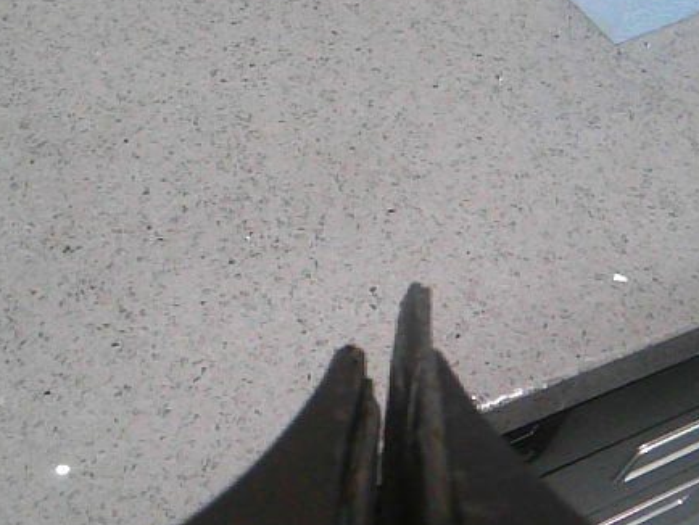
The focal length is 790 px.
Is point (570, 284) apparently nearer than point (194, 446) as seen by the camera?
No

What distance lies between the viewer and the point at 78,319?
317mm

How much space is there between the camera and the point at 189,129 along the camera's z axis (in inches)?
14.62

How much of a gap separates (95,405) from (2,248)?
85 millimetres

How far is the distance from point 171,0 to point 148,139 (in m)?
0.098

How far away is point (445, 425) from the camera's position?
0.302 feet

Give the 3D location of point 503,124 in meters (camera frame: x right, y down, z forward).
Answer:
(0.074, -0.066, 0.372)

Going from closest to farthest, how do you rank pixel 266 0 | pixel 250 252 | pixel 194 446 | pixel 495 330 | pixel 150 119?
pixel 194 446
pixel 495 330
pixel 250 252
pixel 150 119
pixel 266 0

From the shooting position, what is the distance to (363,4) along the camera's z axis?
42.0 cm

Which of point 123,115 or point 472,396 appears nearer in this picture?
point 472,396

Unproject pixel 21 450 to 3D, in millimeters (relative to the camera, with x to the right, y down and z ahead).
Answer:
(-114, 65, 289)

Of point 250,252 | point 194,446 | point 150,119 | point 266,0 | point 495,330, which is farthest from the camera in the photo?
point 266,0

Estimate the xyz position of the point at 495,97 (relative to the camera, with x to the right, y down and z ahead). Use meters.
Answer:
(0.072, -0.081, 0.381)

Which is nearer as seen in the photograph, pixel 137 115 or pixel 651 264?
pixel 651 264

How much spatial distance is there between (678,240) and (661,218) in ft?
0.042

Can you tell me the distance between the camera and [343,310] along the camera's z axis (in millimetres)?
318

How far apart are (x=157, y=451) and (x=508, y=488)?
9.03 inches

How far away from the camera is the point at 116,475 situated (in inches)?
11.17

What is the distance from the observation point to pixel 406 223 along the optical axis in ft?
1.120

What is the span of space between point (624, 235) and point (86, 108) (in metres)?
0.254

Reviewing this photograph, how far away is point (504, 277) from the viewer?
326mm

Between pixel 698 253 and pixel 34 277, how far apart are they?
27.5 cm

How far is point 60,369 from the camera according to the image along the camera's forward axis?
1.003ft
